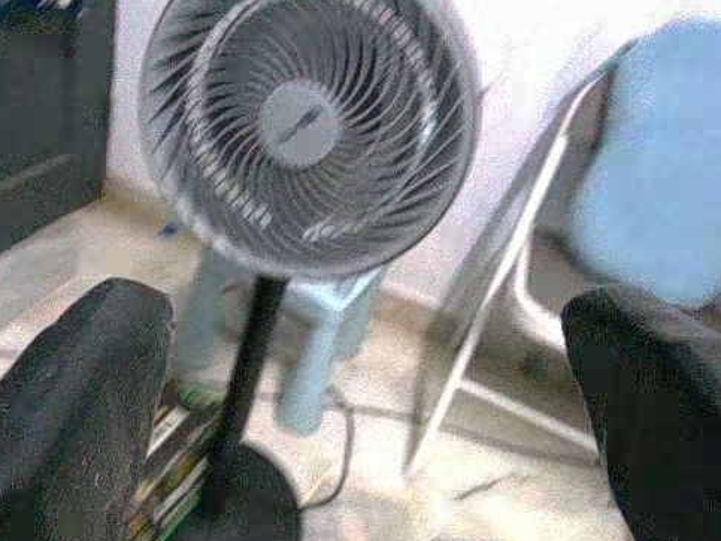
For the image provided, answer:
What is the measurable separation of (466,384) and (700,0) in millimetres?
749

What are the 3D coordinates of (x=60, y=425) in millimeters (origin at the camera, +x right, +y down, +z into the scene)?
(-31, 16, 59)

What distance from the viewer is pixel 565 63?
1105mm

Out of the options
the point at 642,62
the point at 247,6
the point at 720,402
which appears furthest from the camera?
the point at 642,62

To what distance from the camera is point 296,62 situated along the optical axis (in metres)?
0.45

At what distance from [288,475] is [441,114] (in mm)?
705

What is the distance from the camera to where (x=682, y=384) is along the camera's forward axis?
72mm

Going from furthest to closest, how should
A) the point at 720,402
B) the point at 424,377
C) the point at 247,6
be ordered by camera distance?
the point at 424,377 > the point at 247,6 > the point at 720,402

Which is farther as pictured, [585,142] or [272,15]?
[585,142]

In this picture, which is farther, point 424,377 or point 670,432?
point 424,377

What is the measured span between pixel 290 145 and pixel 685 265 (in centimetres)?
76.8

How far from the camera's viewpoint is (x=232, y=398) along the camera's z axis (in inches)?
29.21

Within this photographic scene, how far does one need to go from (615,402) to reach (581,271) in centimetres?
98.6

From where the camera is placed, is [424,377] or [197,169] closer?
[197,169]

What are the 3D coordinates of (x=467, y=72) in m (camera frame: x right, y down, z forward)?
(0.078, -0.145, 0.444)

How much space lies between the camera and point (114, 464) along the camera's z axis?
0.243 ft

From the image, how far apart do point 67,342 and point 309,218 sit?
42.2cm

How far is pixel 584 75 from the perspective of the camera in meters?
1.11

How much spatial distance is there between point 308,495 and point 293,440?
4.16 inches

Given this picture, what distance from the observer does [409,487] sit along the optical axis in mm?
1026

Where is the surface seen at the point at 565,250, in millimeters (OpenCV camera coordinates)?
(353, -35, 1064)

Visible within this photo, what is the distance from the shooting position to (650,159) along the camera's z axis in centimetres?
97.6

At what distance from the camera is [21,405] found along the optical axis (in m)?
0.06
